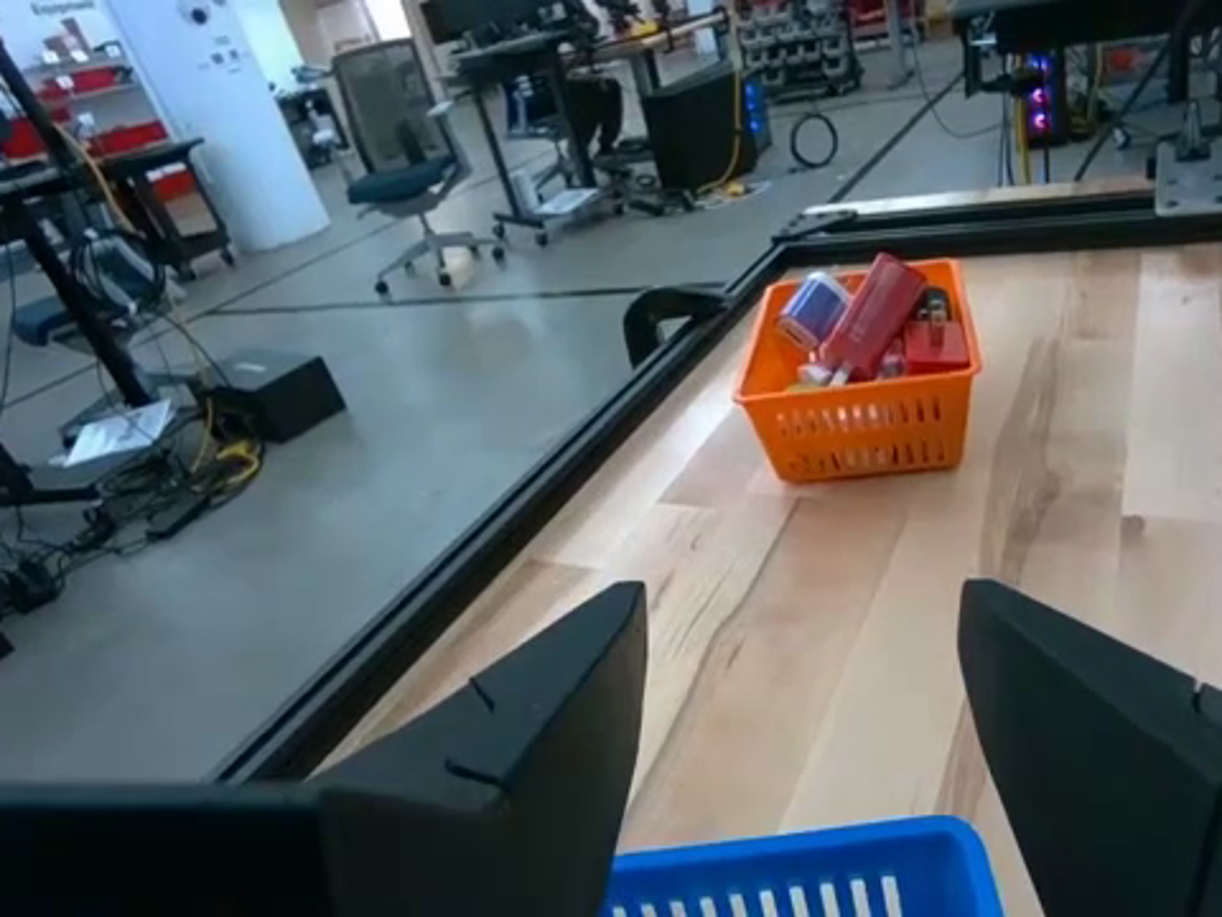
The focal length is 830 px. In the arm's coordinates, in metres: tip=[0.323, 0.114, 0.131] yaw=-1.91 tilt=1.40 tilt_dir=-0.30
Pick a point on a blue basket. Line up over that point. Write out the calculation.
Blue basket: at (910, 864)
Going straight down, the gripper lands: below the image
Gap right in the image: about 0.007 m
Gap up in the image: about 0.029 m
Image right, in the arm's axes = (cos(yaw), sin(yaw)) = (cos(-1.91), sin(-1.91)) = (-0.333, -0.943)
Image up, in the arm's axes = (-sin(yaw), cos(yaw)) = (0.943, -0.333)
Move = gap right * image right + gap up * image up = 0.007 * (-0.333, -0.943) + 0.029 * (0.943, -0.333) = (0.025, -0.016) m
Target = tip + move = (0.323, 0.114) + (0.025, -0.016) = (0.348, 0.098) m
Length of the move = sqrt(0.025^2 + (-0.016)^2) = 0.030 m
Lined up before moving (within 0.02 m)? 0.030 >= 0.02, so no
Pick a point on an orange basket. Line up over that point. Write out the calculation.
Orange basket: at (869, 429)
Going straight down, the gripper lands: below the image
Gap right in the image: about 0.027 m
Gap up in the image: about 0.259 m
Image right, in the arm's axes = (cos(yaw), sin(yaw)) = (cos(-1.91), sin(-1.91)) = (-0.333, -0.943)
Image up, in the arm's axes = (-sin(yaw), cos(yaw)) = (0.943, -0.333)
Move = gap right * image right + gap up * image up = 0.027 * (-0.333, -0.943) + 0.259 * (0.943, -0.333) = (0.235, -0.112) m
Target = tip + move = (0.323, 0.114) + (0.235, -0.112) = (0.558, 0.002) m
Length of the move = sqrt(0.235^2 + (-0.112)^2) = 0.260 m
Lined up before moving (within 0.02 m)? 0.260 >= 0.02, so no
